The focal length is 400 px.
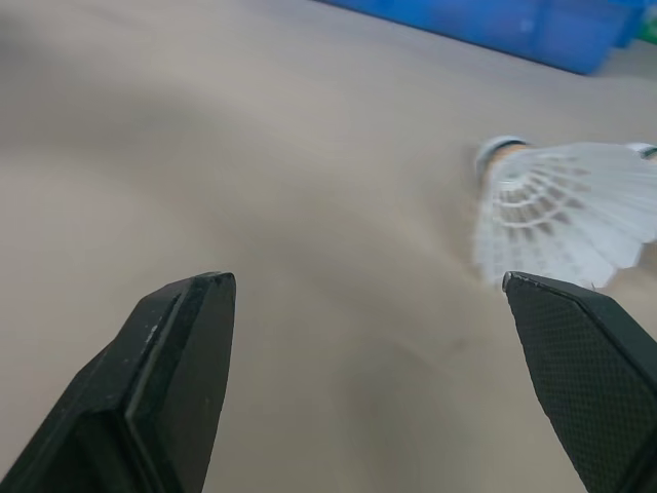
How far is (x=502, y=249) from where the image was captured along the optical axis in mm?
173

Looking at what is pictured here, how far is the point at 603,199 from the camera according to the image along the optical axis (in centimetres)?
17.5

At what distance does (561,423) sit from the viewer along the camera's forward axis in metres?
0.08

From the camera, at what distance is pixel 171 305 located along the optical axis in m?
0.07

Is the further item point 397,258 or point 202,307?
point 397,258

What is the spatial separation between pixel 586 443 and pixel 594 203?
138mm

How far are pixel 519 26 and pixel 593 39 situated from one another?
5.1 cm

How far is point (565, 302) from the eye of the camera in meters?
0.08

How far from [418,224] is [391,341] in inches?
2.66

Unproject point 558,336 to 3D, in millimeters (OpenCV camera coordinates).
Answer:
(45, 18, 78)

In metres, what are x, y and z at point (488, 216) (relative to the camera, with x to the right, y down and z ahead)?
(0.073, -0.014, 0.185)

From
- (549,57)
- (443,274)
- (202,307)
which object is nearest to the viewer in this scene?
(202,307)

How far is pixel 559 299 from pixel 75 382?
0.09m

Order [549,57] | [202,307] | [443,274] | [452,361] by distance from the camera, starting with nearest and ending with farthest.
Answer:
[202,307] → [452,361] → [443,274] → [549,57]

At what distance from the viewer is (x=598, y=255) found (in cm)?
16.9

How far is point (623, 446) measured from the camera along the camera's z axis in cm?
6.1

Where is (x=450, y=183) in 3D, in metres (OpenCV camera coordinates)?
(0.061, -0.032, 0.204)

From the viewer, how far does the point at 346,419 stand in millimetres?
103

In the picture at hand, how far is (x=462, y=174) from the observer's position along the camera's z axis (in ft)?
0.69

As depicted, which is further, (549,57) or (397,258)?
(549,57)

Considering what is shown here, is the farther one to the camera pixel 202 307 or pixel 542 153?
pixel 542 153

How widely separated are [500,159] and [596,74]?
188 mm
